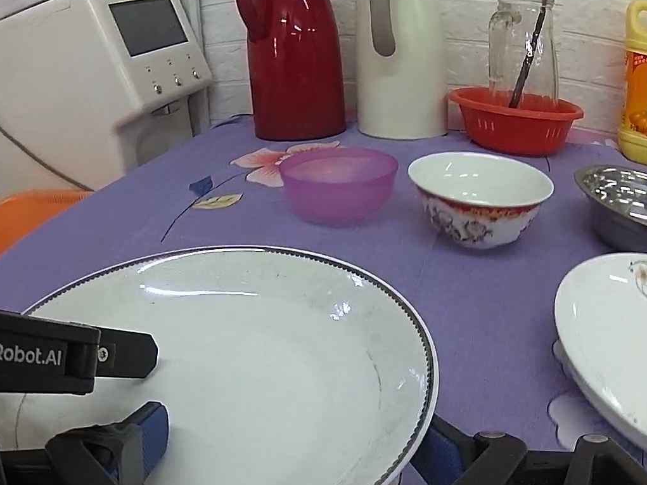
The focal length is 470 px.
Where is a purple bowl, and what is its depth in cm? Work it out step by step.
Position in the image: (334, 187)
Opposite edges: (284, 186), (392, 186)
Size in pixels = 392 - 284 = 108 px
Physical size ≈ 8.7 cm
Distance = focal length * physical size / size in pixels = 470 * 8.7 / 108 = 37.9 cm
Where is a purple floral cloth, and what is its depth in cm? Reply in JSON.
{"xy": [485, 307], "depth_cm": 27.6}
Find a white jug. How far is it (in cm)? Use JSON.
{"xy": [400, 38], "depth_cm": 51.7}
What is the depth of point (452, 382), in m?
0.227
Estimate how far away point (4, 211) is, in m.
0.746
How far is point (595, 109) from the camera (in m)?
0.581
